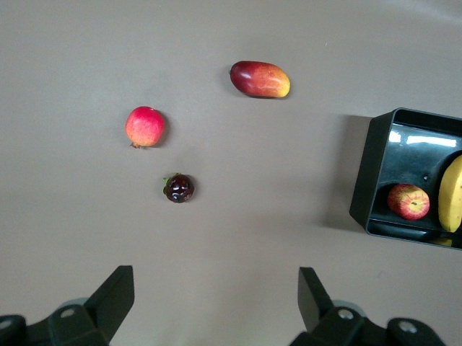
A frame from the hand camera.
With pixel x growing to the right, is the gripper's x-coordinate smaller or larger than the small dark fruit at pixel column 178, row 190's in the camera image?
larger
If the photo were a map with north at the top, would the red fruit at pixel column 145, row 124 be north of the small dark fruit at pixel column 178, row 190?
yes
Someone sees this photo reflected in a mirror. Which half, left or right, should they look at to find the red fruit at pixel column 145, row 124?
right
